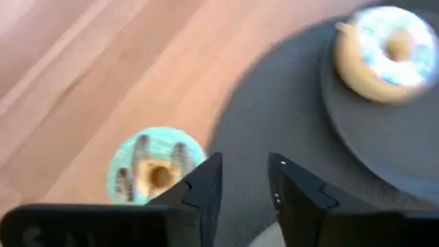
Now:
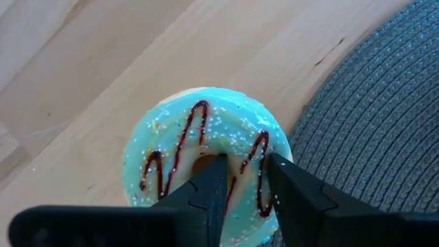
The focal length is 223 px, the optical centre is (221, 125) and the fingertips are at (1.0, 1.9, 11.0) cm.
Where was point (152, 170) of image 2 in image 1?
[122, 179]
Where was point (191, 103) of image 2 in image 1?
[136, 138]
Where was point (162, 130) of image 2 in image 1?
[123, 155]
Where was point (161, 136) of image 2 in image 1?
[123, 158]
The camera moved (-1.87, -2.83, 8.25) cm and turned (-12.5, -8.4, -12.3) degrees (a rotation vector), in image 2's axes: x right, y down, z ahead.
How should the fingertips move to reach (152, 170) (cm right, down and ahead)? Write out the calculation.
Same point in image 1: (122, 179)
Lens distortion: small
With the camera's turn undone = (122, 179) rotated by (12.5, 8.4, 12.3) degrees = (157, 111)
Parallax in y = 111 − 170 = -59 px
Pixels from centre = 111 − 125 = -14 px
Depth = (focal length × move down − pixels from centre × move ahead) ÷ parallax = (223 × (-2.83) − (-14) × 8.25) ÷ (-59) = (-631.09 − (-115.5)) ÷ (-59) = -515.59 ÷ (-59) = 8.7 cm
Right of the camera = (x − centre x) × depth ÷ focal length = (152 − 221) × 8.7 ÷ 223 = -2.7 cm
Down from the camera = (y − centre y) × depth ÷ focal length = (170 − 125) × 8.7 ÷ 223 = 1.8 cm
From the fingertips = (right, down, depth) − fingertips = (-2.7, 1.8, 8.7) − (1.0, 1.9, 11.0) = (-3.7, -0.1, -2.3) cm
If I closed now, would that point be between the fingertips? maybe
